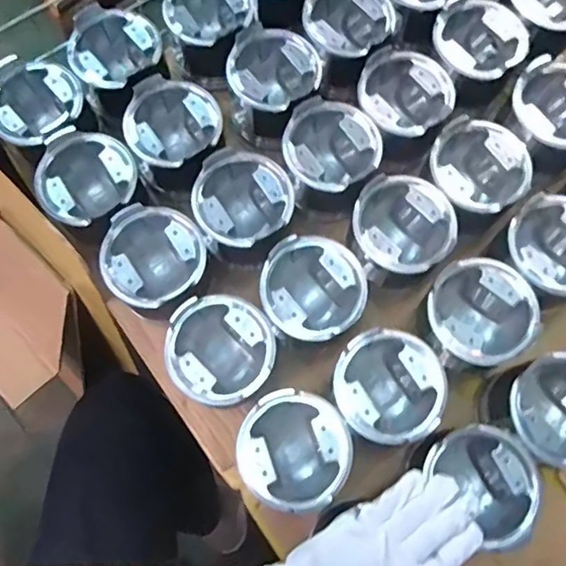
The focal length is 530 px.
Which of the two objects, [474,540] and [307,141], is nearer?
[474,540]

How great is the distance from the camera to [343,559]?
0.398 m

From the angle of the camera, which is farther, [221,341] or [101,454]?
[101,454]

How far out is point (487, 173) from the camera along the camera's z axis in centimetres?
58.3

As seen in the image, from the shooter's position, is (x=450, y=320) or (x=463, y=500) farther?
(x=450, y=320)

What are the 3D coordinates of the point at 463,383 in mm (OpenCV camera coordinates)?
(197, 111, 579)

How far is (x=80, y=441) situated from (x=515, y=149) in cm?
57.6

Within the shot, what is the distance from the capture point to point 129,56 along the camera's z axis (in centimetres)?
63.5

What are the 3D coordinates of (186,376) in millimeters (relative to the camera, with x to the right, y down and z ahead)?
(-87, 85, 473)

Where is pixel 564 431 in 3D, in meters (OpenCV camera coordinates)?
(0.267, 0.141, 0.502)

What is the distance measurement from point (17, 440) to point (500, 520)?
0.940 m

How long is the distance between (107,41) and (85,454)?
0.476 m

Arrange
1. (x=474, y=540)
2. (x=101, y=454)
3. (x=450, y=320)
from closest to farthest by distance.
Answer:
(x=474, y=540), (x=450, y=320), (x=101, y=454)

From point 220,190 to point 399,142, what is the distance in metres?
0.208

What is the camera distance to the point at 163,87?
56.3 centimetres

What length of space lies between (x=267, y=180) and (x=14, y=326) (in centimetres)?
59.4

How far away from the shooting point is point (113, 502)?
61.7cm

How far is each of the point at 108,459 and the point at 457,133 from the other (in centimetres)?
53.8

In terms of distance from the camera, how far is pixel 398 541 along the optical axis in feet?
1.337

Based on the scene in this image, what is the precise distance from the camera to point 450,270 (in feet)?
1.682

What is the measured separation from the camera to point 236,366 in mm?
530

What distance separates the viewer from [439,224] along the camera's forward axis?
1.749ft

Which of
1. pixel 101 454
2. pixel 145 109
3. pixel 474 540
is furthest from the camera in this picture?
pixel 101 454
